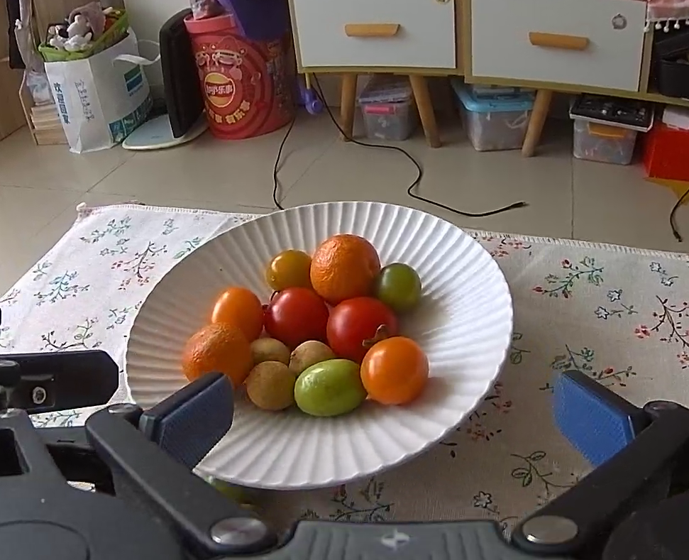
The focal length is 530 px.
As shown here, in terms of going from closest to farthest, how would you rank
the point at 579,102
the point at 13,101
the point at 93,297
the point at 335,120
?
the point at 93,297 → the point at 579,102 → the point at 335,120 → the point at 13,101

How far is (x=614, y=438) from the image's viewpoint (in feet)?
0.30

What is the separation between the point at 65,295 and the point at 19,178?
54.38 inches

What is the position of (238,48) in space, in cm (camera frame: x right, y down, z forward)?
(-27.2, -56.5, 120.0)

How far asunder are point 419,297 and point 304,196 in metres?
0.83

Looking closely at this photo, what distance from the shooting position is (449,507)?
219 mm

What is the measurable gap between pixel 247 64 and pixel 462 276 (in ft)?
3.70

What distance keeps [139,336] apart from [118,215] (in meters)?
0.23

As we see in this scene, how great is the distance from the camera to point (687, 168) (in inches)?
37.02

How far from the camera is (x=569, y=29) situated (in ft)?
2.86

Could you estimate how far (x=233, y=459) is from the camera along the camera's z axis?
215 millimetres

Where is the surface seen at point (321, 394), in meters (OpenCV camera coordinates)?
(-0.011, 0.053, 0.239)

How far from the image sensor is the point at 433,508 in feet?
0.72

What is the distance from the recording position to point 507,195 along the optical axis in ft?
3.30

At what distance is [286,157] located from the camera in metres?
1.23

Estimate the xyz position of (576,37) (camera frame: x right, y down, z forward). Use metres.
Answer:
(0.444, -0.470, 0.876)

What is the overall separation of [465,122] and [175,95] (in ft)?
2.42

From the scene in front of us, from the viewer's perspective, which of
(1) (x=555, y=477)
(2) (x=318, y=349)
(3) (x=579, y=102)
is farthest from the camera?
(3) (x=579, y=102)

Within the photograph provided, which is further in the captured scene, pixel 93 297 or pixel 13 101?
pixel 13 101

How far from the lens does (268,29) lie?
116.6 cm

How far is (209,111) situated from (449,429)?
1.32 m

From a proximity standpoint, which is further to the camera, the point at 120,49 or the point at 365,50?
the point at 120,49

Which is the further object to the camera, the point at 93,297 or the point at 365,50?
the point at 365,50
